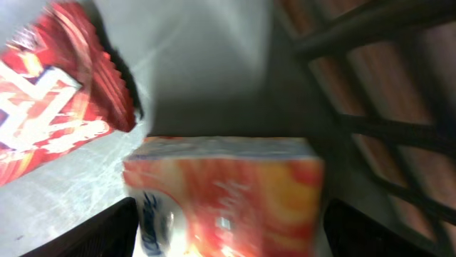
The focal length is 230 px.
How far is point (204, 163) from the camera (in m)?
0.084
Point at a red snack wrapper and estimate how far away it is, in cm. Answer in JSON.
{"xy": [67, 103], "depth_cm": 8.3}
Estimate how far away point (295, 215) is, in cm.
8.8
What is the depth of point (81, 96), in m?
0.085
